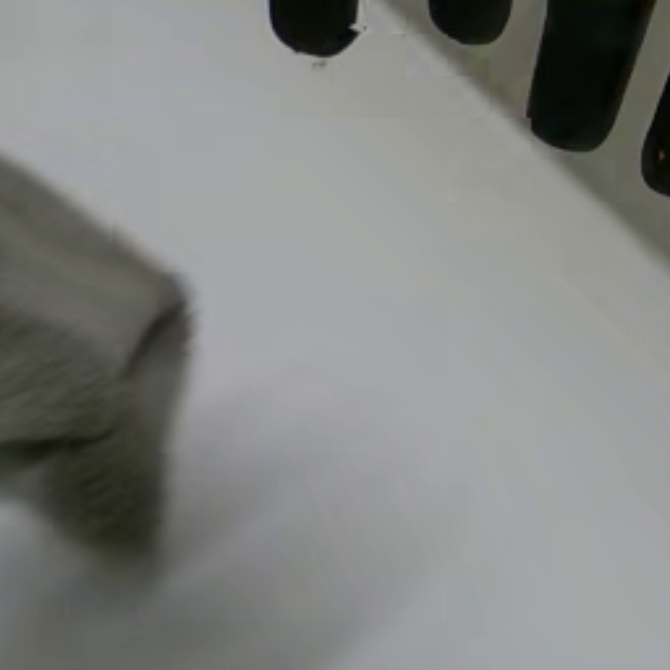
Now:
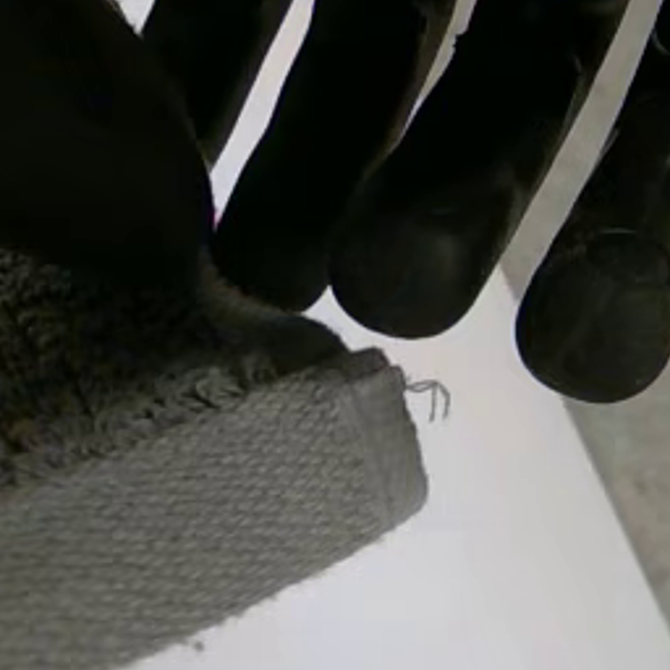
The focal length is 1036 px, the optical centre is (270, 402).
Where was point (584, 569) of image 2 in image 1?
out of view
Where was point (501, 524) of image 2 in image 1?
out of view
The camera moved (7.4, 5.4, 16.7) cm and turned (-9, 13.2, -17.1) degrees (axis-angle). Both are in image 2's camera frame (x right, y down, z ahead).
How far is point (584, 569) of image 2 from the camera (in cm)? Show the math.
In image 1: out of view, so can't triangulate
Depth ≈ 51.3 cm
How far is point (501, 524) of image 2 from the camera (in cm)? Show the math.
In image 1: out of view, so can't triangulate
Depth ≈ 45.6 cm
